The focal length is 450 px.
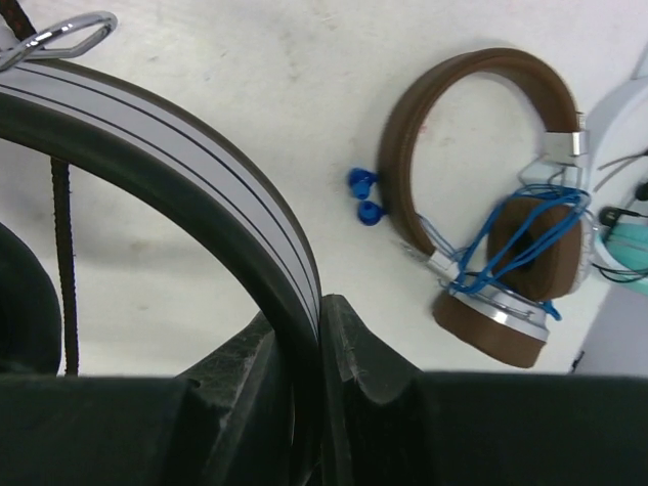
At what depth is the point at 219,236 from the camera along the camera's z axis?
0.087 metres

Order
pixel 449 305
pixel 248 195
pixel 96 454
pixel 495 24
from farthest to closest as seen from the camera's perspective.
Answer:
1. pixel 449 305
2. pixel 495 24
3. pixel 248 195
4. pixel 96 454

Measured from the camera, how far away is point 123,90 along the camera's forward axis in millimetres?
96

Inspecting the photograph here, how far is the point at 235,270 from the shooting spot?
0.090m

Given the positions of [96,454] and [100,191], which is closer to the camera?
[96,454]

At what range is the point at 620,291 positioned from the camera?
1.579 feet

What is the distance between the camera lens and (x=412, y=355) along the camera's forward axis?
0.380 m

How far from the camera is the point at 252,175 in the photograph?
0.110m

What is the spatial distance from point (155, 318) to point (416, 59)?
243 millimetres

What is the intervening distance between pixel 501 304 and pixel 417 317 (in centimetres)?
7.4

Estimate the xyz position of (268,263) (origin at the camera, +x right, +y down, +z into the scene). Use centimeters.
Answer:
(-1.2, 0.4, 9.3)

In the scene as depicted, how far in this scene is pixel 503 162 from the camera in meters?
0.343

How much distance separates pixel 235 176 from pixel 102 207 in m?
0.191

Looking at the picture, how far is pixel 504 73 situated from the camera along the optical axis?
11.56 inches

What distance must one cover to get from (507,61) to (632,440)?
291 mm

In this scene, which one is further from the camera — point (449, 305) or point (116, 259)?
point (449, 305)

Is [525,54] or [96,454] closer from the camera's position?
[96,454]

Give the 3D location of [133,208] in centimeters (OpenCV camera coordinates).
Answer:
(-11.4, -2.1, 26.4)

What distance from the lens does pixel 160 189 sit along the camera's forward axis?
0.272ft

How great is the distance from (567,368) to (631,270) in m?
0.145

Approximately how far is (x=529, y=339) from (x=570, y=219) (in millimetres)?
87

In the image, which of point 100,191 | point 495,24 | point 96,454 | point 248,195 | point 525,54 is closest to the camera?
point 96,454

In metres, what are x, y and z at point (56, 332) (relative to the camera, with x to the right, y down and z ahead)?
(-0.104, 0.035, 0.170)
